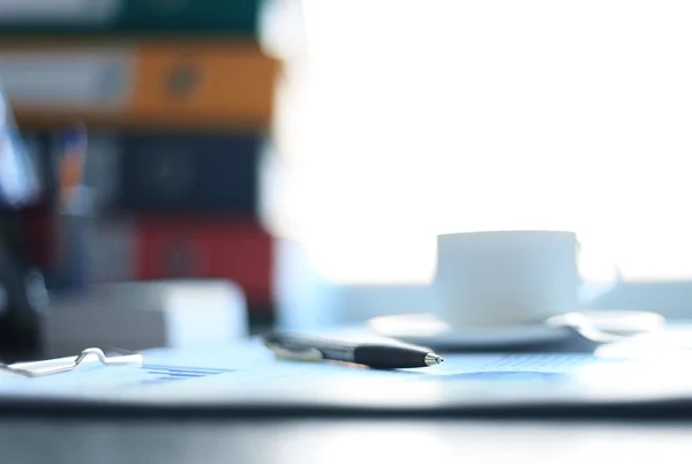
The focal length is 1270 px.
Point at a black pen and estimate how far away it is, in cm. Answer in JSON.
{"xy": [348, 351], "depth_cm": 63.3}
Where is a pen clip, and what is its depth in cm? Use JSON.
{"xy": [295, 354], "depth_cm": 67.0}
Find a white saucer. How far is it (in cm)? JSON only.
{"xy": [465, 335], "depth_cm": 68.2}
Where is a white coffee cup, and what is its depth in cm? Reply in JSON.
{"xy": [506, 277], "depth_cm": 73.2}
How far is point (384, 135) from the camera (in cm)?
189.3
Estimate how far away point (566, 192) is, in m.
1.748
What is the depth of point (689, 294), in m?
1.708
